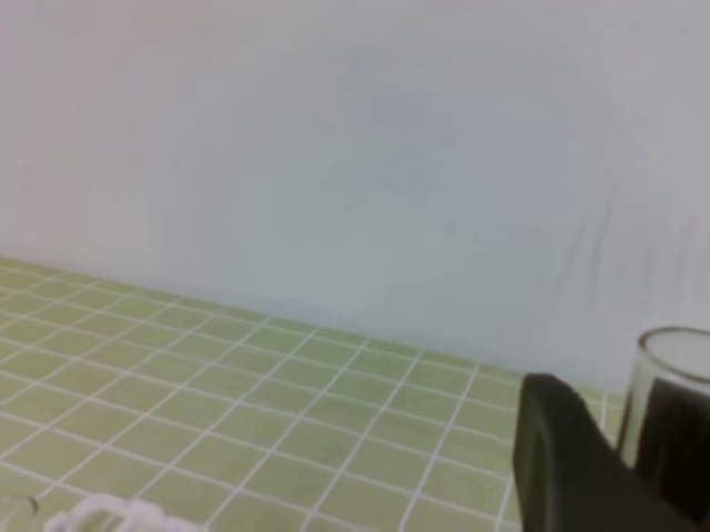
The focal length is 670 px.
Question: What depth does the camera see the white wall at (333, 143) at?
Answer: Seen from the camera, the white wall at (333, 143) lies at a depth of 54.8cm.

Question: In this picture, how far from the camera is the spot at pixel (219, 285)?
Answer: The spot at pixel (219, 285) is at a depth of 63.9cm.

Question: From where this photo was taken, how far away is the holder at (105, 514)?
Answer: The camera depth at the holder at (105, 514) is 27.6cm.

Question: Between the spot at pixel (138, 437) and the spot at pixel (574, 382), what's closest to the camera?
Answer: In this photo, of the spot at pixel (138, 437) and the spot at pixel (574, 382), the one closer to the camera is the spot at pixel (138, 437).

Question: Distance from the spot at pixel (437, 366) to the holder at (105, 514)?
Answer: The spot at pixel (437, 366) lies at a distance from the holder at (105, 514) of about 32.4cm.

